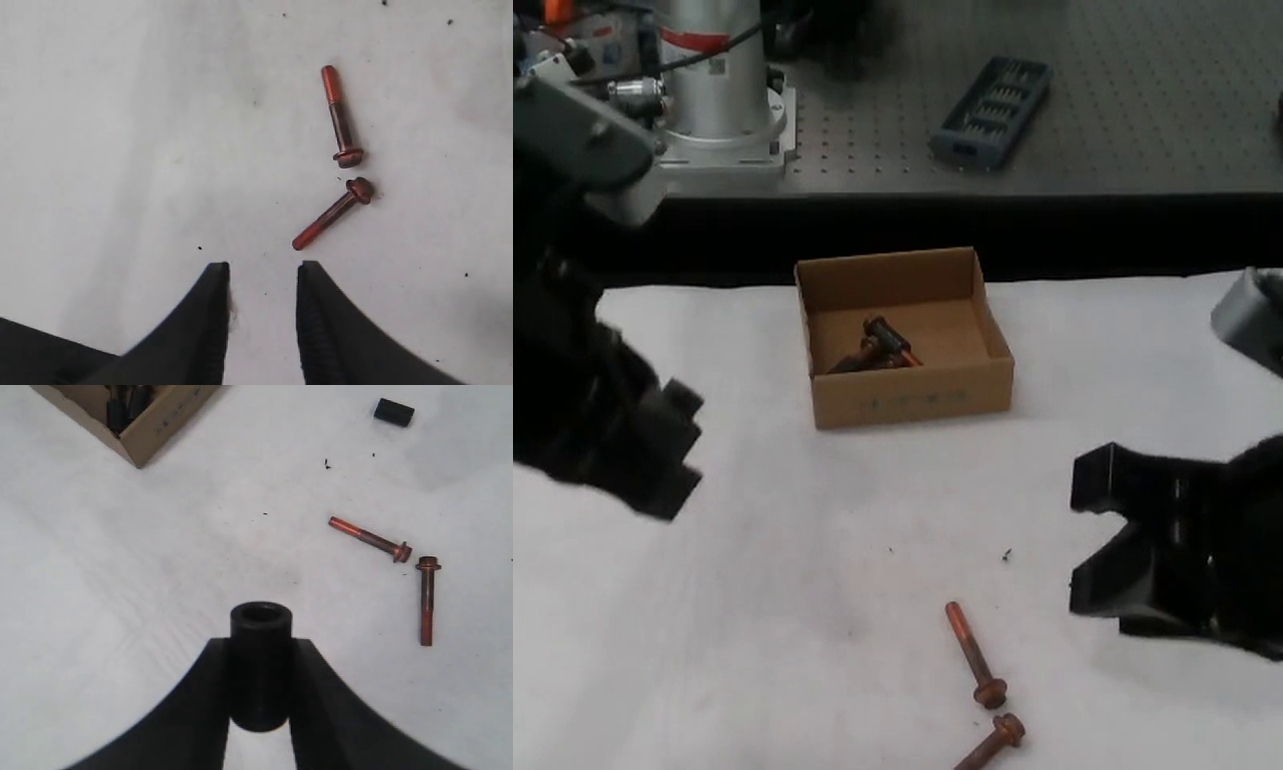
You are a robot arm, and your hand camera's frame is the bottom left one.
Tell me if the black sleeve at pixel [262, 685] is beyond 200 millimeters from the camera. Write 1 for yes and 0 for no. 0
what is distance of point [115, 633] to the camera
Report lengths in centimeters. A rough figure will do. 33 centimeters.
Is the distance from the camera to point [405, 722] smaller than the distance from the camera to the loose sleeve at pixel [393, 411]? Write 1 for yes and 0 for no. 1
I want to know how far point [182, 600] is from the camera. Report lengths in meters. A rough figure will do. 0.34 meters.
